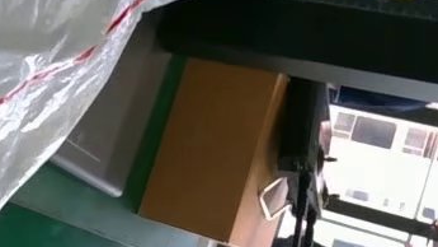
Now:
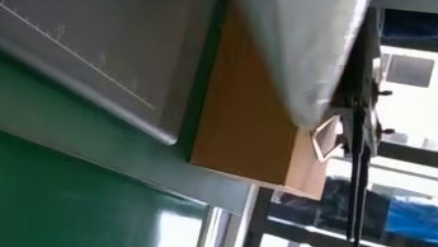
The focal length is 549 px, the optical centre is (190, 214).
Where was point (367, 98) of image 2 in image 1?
[312, 163]
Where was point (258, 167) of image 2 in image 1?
[202, 223]
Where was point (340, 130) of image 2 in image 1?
[287, 192]
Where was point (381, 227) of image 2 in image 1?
out of view
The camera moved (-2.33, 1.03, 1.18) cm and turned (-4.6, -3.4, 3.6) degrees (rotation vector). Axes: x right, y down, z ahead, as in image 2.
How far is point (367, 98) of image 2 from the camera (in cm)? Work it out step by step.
Match in image 1: (312, 163)
Lens distortion: small
Without the rotation = (312, 163) rotated by (4.6, 3.4, -3.6) degrees = (343, 108)
Parallax in x = 343 − 367 = -24 px
Pixels from centre = 343 − 190 = 153 px
Depth = (focal length × move right − pixels from centre × move ahead) / parallax = (549 × (-2.33) − 153 × 1.18) / (-24) = (-1279.17 − 180.54) / (-24) = -1459.71 / (-24) = 60.8 cm
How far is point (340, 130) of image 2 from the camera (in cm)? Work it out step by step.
Match in image 1: (287, 192)
Lens distortion: small
Without the rotation = (287, 192) rotated by (4.6, 3.4, -3.6) degrees = (319, 140)
Parallax in x = 319 − 340 = -21 px
Pixels from centre = 319 − 190 = 129 px
Depth = (focal length × move right − pixels from centre × move ahead) / parallax = (549 × (-2.33) − 129 × 1.18) / (-21) = (-1279.17 − 152.22) / (-21) = -1431.39 / (-21) = 68.2 cm
